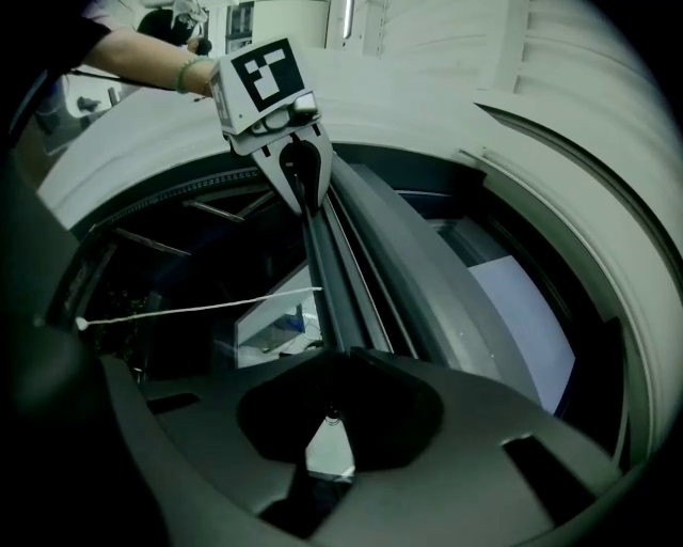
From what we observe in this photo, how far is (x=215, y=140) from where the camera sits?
26.4 centimetres

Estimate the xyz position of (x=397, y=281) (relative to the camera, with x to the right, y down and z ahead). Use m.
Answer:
(0.043, 0.010, 0.125)

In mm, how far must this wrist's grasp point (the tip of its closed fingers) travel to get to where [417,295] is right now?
73

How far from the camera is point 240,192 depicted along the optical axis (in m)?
0.346

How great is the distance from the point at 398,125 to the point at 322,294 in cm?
51.4

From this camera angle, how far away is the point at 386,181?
1.514 feet

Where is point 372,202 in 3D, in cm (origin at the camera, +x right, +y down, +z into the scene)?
(3.5, -7.8, 17.9)

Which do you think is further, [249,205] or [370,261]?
[249,205]

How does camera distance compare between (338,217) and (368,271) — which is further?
(338,217)

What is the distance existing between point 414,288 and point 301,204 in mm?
165

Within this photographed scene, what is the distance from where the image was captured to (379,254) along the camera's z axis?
13.8 centimetres

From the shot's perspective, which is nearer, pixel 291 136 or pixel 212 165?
pixel 291 136

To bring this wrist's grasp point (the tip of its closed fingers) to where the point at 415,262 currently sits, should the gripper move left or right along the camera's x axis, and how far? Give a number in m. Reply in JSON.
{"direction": "right", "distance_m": 0.071}

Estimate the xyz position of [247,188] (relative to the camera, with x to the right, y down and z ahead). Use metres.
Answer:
(-0.240, -0.201, 0.344)

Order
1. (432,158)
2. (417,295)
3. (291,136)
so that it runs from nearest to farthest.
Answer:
(417,295)
(291,136)
(432,158)

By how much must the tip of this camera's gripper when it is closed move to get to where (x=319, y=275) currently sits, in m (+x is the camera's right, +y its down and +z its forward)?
(-0.014, -0.048, 0.036)

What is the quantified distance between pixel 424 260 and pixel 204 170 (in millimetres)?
486

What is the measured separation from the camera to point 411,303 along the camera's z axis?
0.378ft

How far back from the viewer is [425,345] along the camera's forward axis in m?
0.102

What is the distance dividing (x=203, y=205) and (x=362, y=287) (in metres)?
0.453

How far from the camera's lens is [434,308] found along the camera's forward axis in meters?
0.113

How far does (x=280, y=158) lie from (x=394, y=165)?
1.327 feet

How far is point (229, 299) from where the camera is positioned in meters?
0.595

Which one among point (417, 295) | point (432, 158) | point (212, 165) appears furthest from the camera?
point (432, 158)

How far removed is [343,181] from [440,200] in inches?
21.38

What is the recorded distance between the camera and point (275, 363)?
69 millimetres
